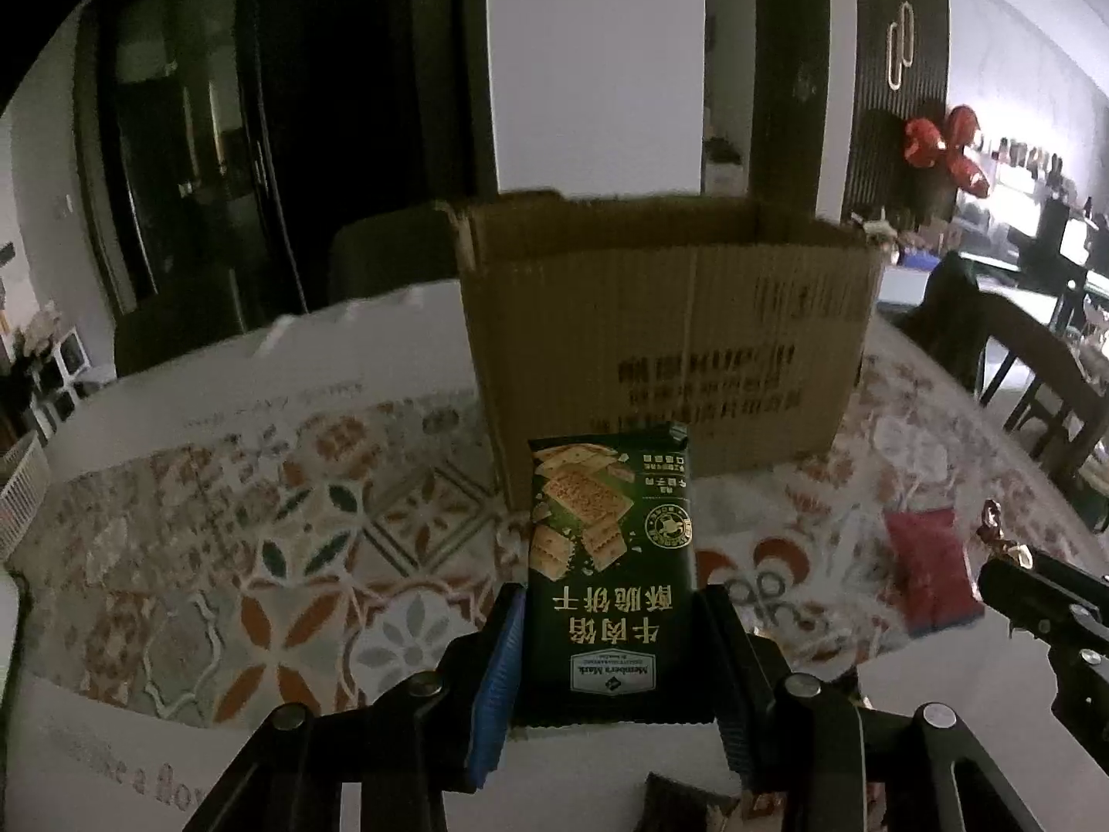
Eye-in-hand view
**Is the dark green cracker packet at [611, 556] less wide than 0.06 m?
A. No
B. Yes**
B

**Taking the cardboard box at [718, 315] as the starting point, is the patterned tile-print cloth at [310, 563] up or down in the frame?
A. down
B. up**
A

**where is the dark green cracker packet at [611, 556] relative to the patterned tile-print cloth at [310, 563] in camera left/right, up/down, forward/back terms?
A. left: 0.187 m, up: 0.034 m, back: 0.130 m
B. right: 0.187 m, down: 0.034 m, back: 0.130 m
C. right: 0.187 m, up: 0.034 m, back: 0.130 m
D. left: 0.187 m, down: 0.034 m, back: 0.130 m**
C

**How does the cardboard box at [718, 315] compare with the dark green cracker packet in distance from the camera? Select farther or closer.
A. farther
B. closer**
A

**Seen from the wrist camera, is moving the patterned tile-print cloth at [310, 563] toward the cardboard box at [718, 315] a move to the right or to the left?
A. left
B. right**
B

